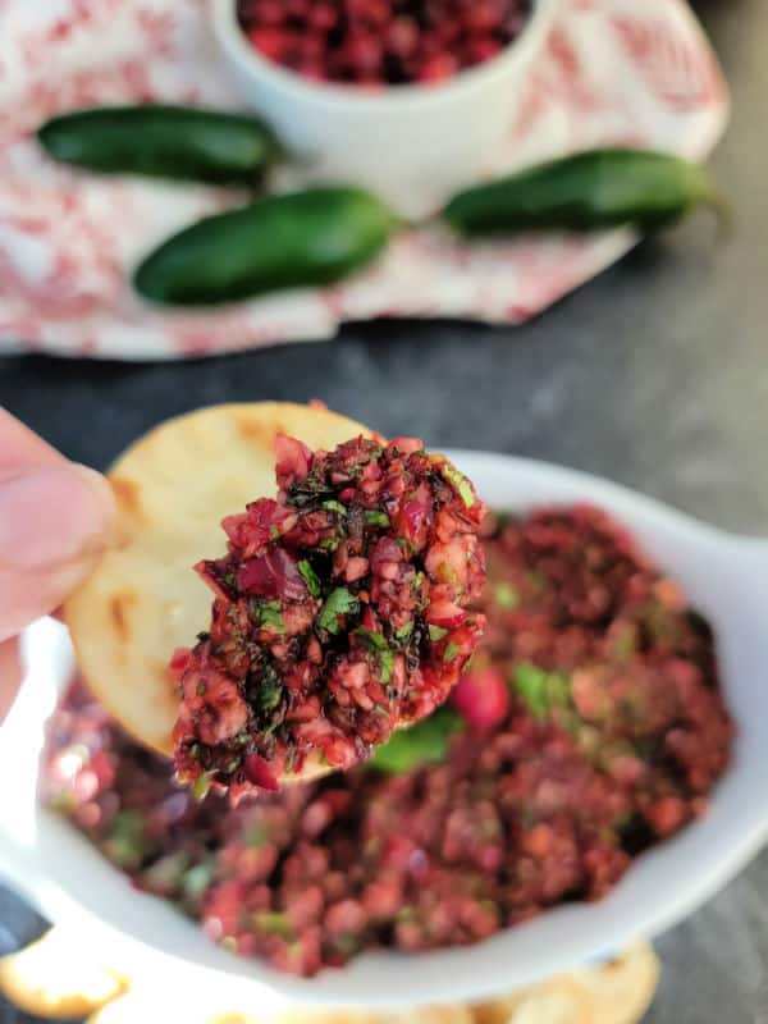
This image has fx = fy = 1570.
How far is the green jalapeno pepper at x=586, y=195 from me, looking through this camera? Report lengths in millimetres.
327 millimetres
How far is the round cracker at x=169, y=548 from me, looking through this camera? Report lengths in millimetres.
217 millimetres
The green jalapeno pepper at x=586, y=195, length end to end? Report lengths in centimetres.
5.7 centimetres
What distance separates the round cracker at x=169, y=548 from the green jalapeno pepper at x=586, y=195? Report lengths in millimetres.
150 millimetres
